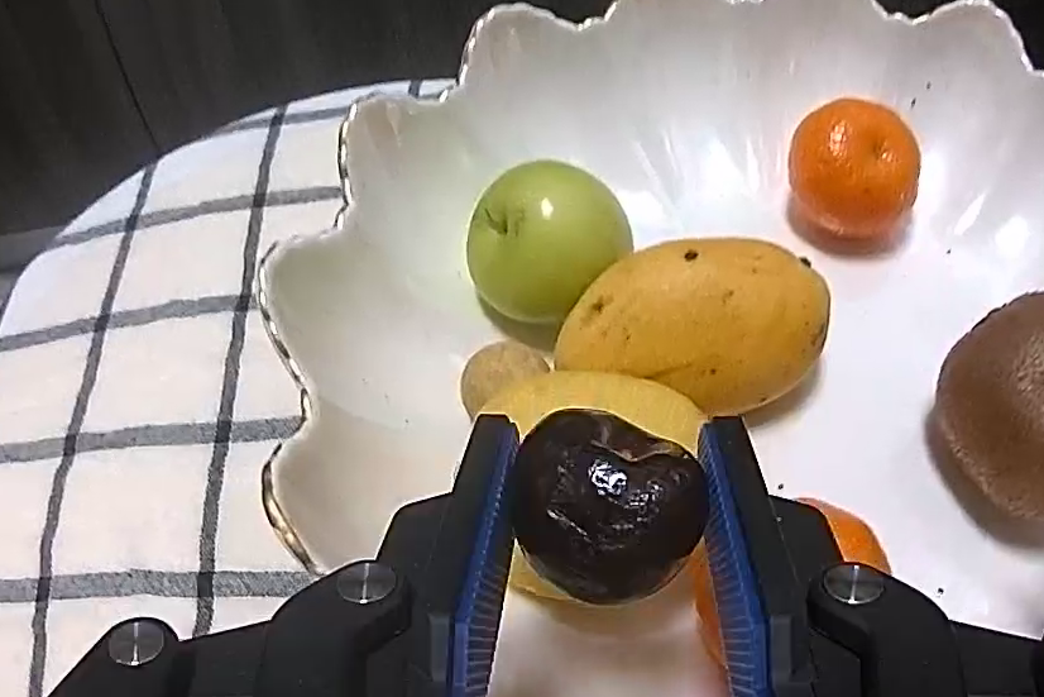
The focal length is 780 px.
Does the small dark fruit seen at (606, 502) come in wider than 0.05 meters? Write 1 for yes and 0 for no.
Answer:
0
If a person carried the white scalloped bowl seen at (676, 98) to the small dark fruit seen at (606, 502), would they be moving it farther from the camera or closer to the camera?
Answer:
closer
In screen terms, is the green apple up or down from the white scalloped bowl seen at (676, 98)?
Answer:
down
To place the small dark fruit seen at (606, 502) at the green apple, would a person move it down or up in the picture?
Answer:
up
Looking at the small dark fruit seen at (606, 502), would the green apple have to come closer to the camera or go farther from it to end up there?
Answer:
closer
